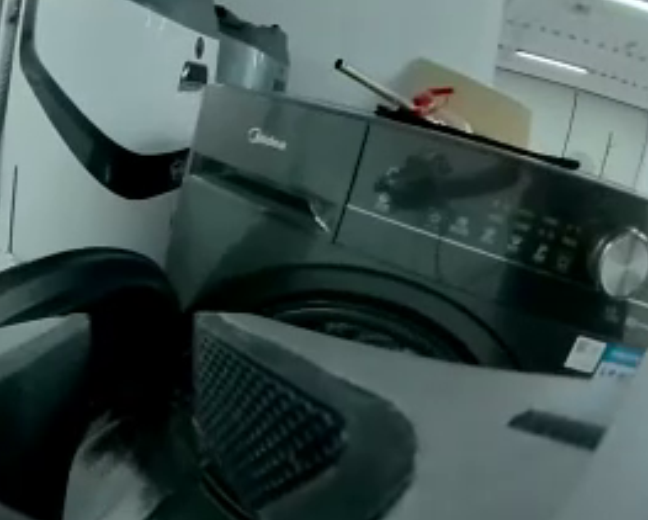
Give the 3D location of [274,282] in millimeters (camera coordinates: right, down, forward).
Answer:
(-56, 27, 460)

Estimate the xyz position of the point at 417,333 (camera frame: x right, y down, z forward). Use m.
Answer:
(0.102, 0.081, 0.453)

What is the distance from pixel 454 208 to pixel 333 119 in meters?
0.147

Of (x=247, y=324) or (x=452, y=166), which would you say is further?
(x=452, y=166)

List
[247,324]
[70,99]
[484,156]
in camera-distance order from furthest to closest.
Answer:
1. [70,99]
2. [484,156]
3. [247,324]

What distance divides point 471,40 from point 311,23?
74.3 centimetres

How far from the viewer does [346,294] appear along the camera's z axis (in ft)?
1.481

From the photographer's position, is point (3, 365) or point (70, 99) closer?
point (3, 365)

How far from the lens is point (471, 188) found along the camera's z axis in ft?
1.261

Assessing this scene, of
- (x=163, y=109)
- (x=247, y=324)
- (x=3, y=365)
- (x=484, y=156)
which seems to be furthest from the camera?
(x=163, y=109)

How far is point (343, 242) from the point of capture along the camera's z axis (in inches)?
16.70

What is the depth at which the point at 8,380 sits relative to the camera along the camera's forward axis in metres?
0.070

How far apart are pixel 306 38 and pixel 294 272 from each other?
5.061 feet

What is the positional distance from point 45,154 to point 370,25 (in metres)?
1.540

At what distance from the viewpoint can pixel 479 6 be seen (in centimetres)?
154.5

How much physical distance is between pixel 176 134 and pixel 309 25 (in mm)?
1194

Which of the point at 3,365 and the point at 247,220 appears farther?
the point at 247,220

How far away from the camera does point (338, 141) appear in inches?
15.32

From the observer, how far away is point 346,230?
419 millimetres

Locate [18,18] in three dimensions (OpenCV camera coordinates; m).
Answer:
(-0.571, -0.461, 0.450)

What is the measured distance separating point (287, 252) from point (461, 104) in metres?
1.449

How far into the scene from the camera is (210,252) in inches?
18.68

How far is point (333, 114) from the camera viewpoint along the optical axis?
1.257 feet
